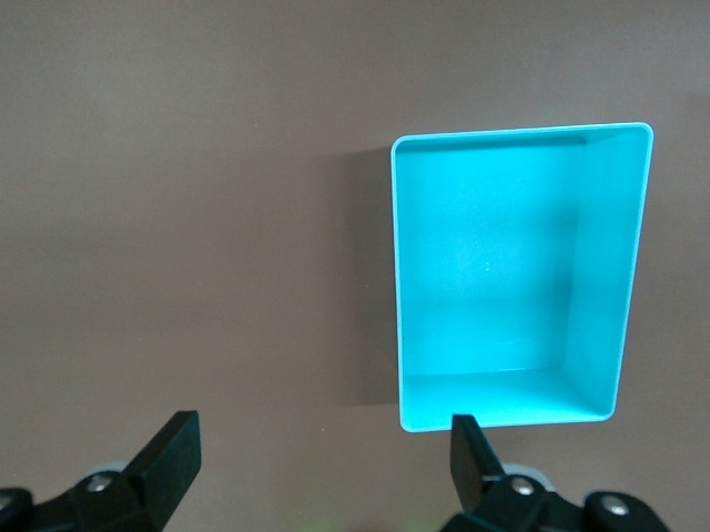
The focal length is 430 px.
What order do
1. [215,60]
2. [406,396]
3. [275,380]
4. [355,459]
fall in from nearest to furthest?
[215,60], [406,396], [275,380], [355,459]

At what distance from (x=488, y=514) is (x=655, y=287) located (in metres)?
0.568

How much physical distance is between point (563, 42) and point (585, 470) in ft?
1.881

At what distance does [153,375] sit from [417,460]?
0.383 m

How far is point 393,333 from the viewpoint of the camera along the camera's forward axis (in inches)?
21.85

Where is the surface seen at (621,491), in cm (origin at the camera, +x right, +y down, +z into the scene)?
(39.1, 33.2, 62.9)

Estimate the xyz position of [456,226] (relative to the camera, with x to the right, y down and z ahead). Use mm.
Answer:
(119, -50, 518)

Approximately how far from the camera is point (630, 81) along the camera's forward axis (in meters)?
0.473

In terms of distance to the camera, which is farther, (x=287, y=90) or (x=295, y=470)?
(x=295, y=470)

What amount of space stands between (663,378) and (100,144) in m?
0.773

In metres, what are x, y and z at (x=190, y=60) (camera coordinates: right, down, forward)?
(-0.182, -0.226, 0.463)

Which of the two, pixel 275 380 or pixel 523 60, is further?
pixel 275 380

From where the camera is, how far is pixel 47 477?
61.2cm

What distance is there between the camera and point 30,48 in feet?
1.502

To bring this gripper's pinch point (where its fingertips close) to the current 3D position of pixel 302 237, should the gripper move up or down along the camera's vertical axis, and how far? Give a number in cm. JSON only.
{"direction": "up", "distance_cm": 9.6}

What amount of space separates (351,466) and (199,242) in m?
0.376

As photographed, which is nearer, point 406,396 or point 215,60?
point 215,60

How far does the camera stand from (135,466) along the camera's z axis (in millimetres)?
115

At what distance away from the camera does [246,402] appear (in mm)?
582

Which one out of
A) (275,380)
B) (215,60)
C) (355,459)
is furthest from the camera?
(355,459)

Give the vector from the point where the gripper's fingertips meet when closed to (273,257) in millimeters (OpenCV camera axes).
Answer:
(-92, -72, 362)

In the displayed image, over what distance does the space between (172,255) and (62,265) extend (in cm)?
13.8

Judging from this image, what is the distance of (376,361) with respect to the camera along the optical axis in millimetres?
566

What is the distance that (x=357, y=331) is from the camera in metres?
0.554

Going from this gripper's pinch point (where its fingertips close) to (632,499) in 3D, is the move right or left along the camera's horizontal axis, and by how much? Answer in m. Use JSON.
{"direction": "right", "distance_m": 0.073}

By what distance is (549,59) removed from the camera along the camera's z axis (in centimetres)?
46.6

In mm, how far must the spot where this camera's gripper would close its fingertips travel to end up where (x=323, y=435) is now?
469
